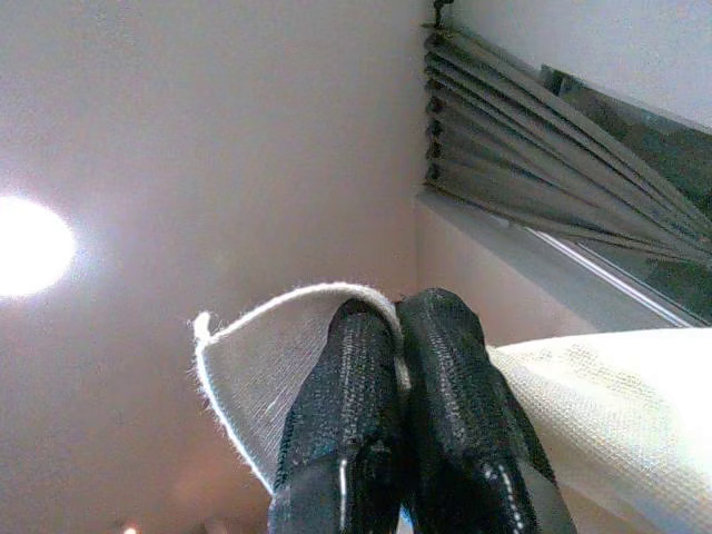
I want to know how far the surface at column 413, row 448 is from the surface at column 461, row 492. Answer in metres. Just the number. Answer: 0.010
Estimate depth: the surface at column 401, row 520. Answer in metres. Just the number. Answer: 0.061
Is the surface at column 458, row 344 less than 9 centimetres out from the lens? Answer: Yes
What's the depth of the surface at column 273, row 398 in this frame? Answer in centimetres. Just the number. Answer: 9.2
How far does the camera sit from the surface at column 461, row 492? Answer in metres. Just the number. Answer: 0.057
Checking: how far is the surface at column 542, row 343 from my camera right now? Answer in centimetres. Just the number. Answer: 10.9
